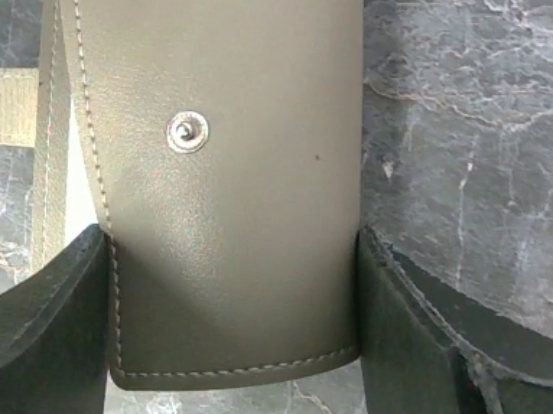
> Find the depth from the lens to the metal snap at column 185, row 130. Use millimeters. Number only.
128
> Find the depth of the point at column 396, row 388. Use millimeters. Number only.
107
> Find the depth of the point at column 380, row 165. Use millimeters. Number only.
166
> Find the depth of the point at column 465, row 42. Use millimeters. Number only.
161
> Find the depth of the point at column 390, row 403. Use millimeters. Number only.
112
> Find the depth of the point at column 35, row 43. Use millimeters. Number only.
188
